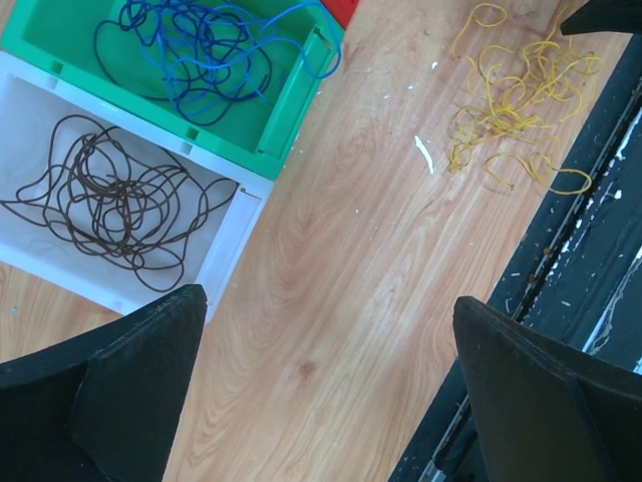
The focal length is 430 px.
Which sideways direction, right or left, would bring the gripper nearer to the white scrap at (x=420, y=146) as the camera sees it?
Right

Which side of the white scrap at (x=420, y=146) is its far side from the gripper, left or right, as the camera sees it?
Right

